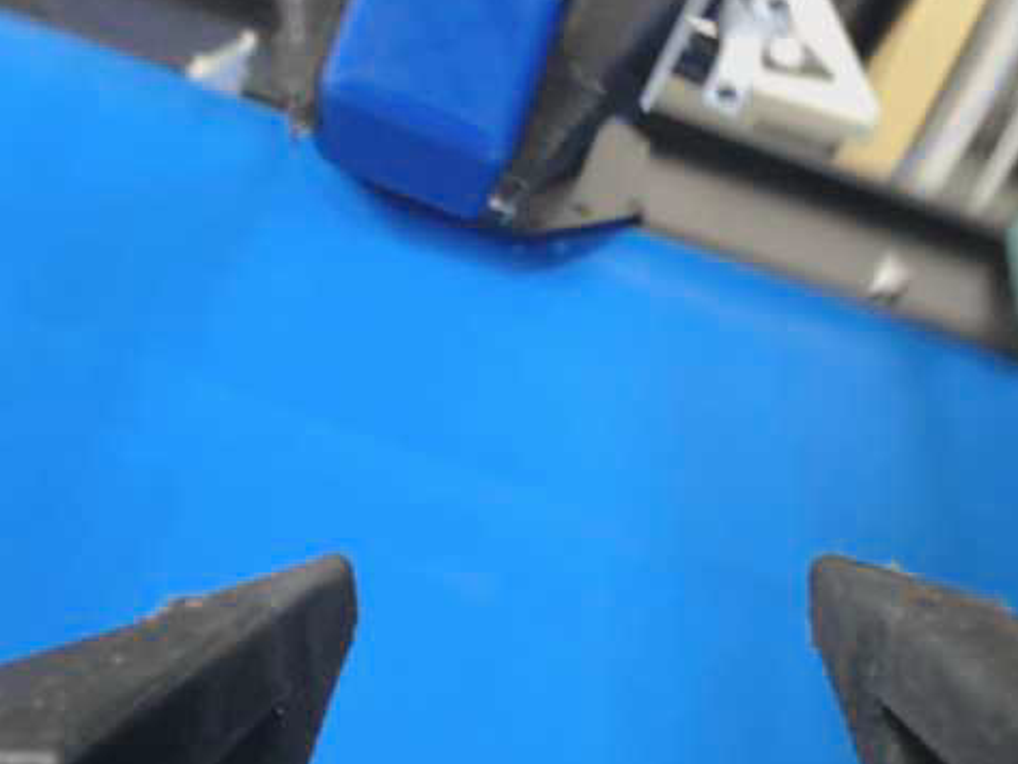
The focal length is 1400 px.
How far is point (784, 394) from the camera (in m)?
0.709
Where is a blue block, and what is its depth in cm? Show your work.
Pixel: (435, 67)
Opposite edges: (337, 45), (528, 110)
Size in pixels = √((528 - 337)² + (110 - 45)²) = 202 px
Real size ≈ 3.8 cm
Depth = focal length · real size / size in pixels = 1400 · 3.8 / 202 = 26.3 cm
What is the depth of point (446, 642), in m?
0.518
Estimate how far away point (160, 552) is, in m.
0.493
